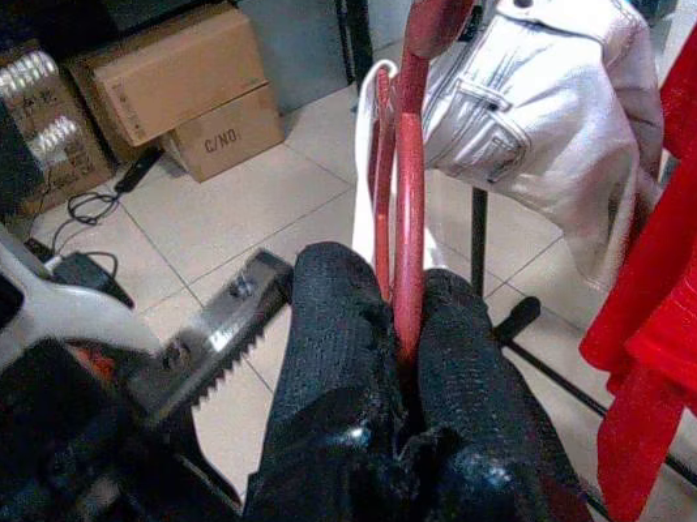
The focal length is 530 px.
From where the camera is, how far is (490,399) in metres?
0.062

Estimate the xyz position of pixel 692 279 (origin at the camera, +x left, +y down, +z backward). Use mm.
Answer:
(-250, 14, -380)

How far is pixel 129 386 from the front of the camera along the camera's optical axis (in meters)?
0.124

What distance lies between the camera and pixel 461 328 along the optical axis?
0.072 metres

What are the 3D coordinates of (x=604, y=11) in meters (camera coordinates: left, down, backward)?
(-0.205, -0.200, -0.407)

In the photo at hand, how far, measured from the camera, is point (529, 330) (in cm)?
109.2

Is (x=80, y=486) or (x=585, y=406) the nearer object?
(x=80, y=486)

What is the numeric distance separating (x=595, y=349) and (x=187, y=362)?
625 millimetres

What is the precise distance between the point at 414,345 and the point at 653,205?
573mm

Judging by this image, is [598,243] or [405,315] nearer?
[405,315]

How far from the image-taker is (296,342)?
2.77 inches

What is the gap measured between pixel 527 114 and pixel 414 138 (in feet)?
1.404

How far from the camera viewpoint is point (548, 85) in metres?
0.445

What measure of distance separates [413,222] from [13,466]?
9.4cm

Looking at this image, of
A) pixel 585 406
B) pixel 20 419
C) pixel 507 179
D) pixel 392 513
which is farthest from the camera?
pixel 585 406

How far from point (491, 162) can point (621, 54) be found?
0.506 feet

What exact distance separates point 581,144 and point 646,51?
0.094 metres

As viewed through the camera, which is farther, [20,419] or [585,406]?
[585,406]

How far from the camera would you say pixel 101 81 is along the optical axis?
4.612ft

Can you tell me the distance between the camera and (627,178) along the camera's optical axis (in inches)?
19.81

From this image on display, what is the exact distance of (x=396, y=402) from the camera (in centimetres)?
6.4

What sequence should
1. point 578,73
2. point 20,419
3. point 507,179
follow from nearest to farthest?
point 20,419
point 578,73
point 507,179

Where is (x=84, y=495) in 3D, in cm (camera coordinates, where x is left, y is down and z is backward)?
(5.5, 4.9, -11.0)
